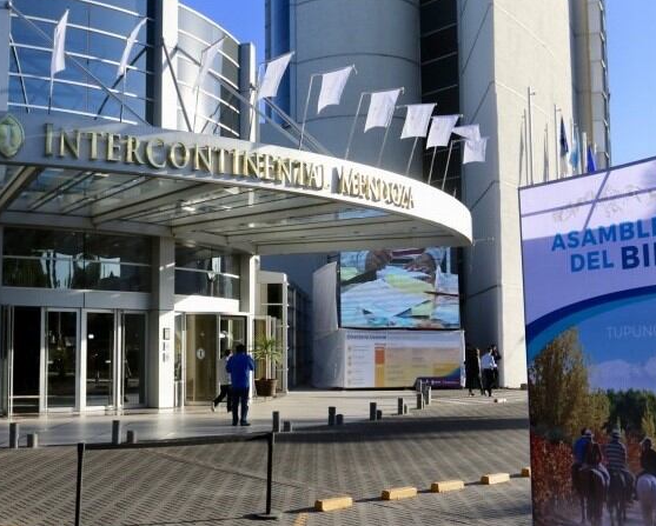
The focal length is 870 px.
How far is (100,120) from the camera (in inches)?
562

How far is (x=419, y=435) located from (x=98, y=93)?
12.0 m

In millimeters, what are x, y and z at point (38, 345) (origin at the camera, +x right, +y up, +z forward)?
(-6851, -1950, 20628)

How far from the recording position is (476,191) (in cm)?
4184

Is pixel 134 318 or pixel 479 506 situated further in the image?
pixel 134 318

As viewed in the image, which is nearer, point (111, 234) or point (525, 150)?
point (111, 234)

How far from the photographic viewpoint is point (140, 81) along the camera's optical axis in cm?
2321

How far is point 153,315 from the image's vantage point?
73.5 feet

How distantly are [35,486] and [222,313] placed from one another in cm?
1373

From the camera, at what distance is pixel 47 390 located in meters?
20.6

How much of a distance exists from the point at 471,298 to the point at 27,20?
95.8 feet

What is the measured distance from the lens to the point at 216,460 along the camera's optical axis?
44.4ft

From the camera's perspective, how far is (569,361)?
4616 millimetres

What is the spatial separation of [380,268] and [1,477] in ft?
88.3

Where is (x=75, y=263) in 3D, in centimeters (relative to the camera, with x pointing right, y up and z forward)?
(-619, 0, 2146)

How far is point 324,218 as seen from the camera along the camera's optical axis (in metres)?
20.7

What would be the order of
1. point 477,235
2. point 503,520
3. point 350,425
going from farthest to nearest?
point 477,235 > point 350,425 > point 503,520

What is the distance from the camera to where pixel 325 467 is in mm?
12748

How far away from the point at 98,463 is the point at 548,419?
32.4 ft

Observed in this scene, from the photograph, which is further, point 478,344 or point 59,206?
point 478,344

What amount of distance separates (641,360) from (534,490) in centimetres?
101

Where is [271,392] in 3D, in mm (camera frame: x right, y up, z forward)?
(-1841, -4219, 28435)

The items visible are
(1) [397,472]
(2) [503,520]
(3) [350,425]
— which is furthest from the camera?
(3) [350,425]
